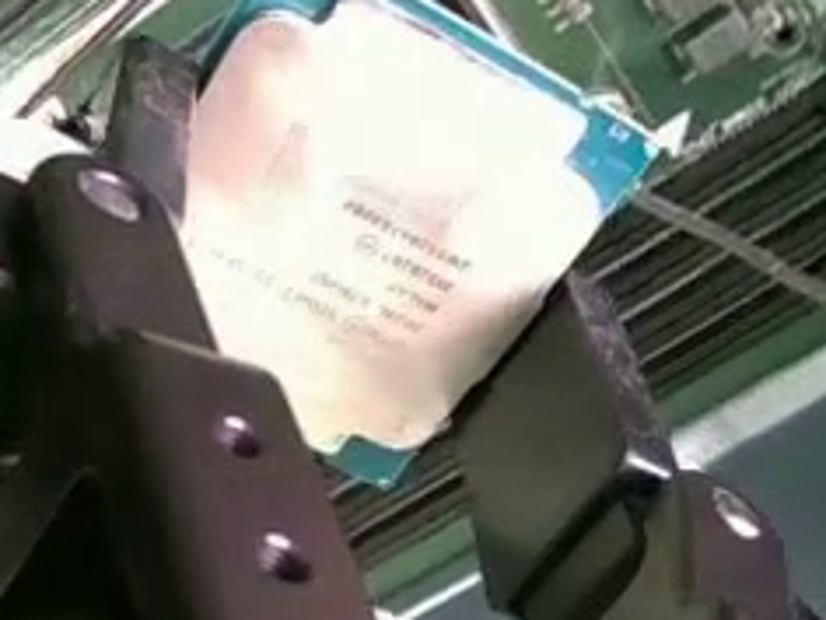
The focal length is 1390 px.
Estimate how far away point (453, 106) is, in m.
0.142
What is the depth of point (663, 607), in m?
0.111
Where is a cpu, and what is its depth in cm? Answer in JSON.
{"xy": [393, 225], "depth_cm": 14.7}
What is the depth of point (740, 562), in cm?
11.6
